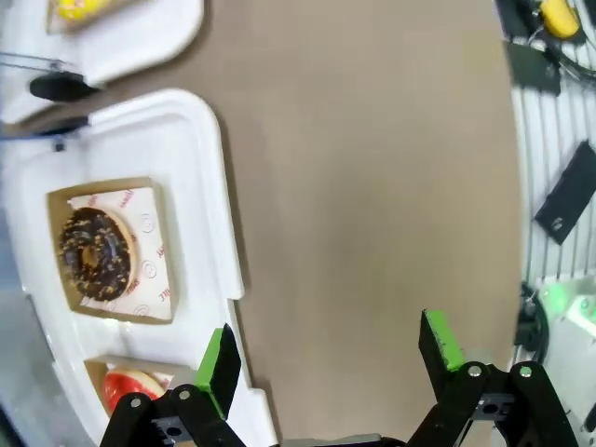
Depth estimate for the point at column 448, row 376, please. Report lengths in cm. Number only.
9.5
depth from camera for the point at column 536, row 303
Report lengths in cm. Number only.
44.6
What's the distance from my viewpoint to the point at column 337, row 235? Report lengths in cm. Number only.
29.4
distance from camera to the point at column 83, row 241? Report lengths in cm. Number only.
28.8
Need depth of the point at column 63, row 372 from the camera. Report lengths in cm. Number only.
32.4
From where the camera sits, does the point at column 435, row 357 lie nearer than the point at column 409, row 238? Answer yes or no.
Yes.
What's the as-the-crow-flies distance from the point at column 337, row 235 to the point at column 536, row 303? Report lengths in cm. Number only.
41.2
